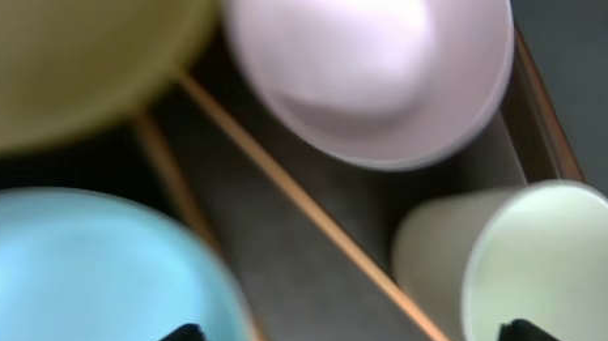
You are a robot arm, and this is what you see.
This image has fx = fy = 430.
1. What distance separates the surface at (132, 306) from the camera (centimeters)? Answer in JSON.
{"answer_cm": 18.7}
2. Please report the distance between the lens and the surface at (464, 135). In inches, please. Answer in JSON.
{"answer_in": 6.6}
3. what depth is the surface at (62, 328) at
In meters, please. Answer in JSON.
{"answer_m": 0.181}
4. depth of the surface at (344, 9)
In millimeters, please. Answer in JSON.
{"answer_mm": 211}
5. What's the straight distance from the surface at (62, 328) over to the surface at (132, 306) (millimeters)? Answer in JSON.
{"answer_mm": 27}
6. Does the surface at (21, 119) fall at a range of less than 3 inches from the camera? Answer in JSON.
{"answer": false}
